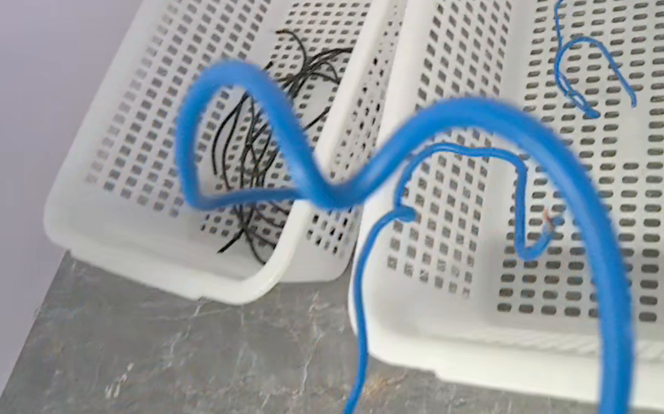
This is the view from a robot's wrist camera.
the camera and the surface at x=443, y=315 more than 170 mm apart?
Yes.
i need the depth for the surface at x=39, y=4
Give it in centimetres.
It's 73.2 cm away.
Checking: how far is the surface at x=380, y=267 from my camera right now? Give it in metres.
Roughly 0.326 m from the viewpoint.
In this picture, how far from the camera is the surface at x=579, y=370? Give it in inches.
I'd say 9.2 in.
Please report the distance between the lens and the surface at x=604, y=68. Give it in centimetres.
Maybe 37.8 cm.
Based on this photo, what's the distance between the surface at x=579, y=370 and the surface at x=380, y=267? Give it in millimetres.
It's about 126 mm.
